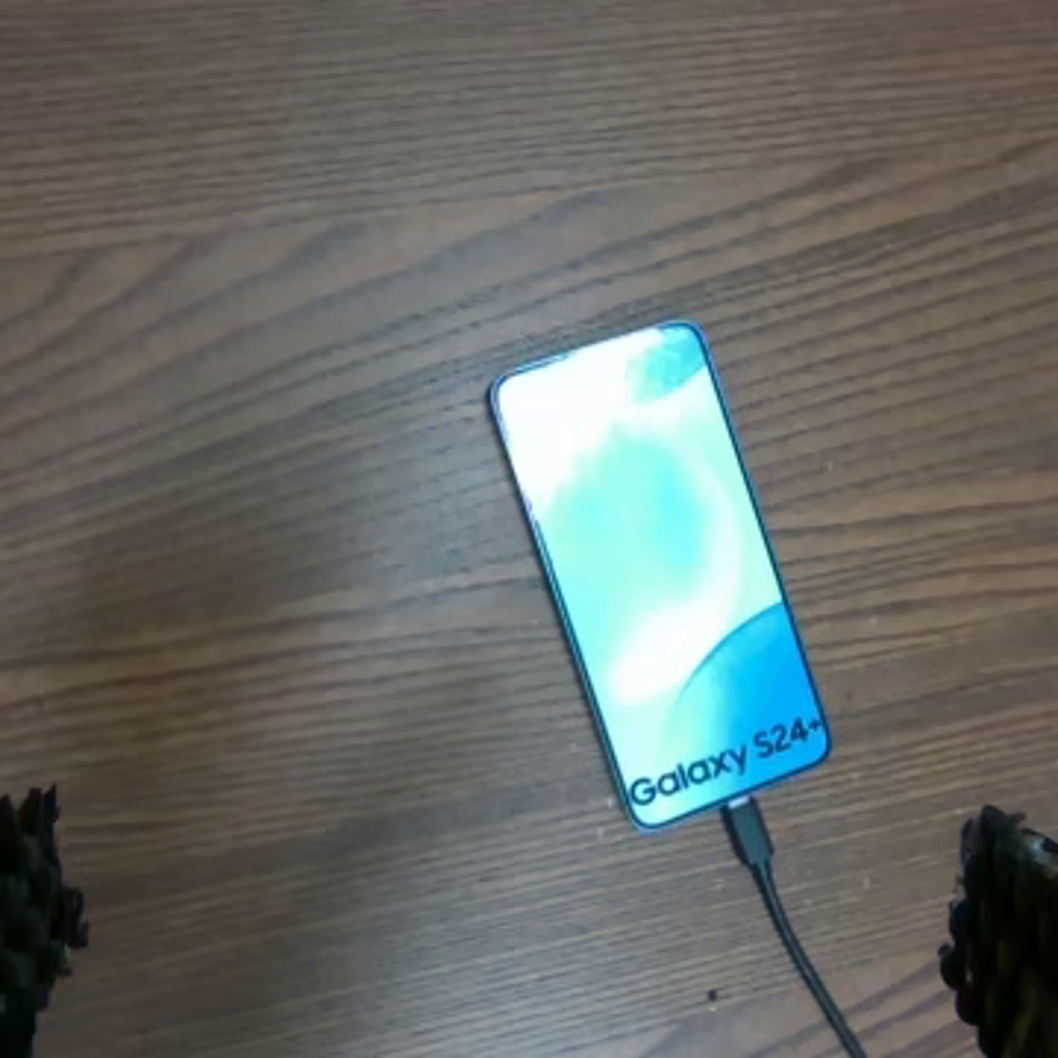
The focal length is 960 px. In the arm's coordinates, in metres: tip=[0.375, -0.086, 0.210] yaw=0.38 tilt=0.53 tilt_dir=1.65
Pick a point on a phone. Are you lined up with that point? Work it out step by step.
Phone: pixel (609, 412)
Where the gripper would land: (394, 668)
Gap right in the image ≈ 0.069 m
Gap up in the image ≈ 0.084 m
Image right, in the arm's axes = (cos(yaw), sin(yaw)) = (cos(0.38), sin(0.38)) = (0.929, 0.371)
Image up, in the arm's axes = (-sin(yaw), cos(yaw)) = (-0.371, 0.929)
Move = gap right × image right + gap up × image up = 0.069 × (0.929, 0.371) + 0.084 × (-0.371, 0.929) = (0.033, 0.104) m
Target = tip + move = (0.375, -0.086) + (0.033, 0.104) = (0.408, 0.018) m
Distance to move = √(0.033² + 0.104²) = 0.109 m
Lined up (within 0.02 m)? 0.109 ≥ 0.02, so no
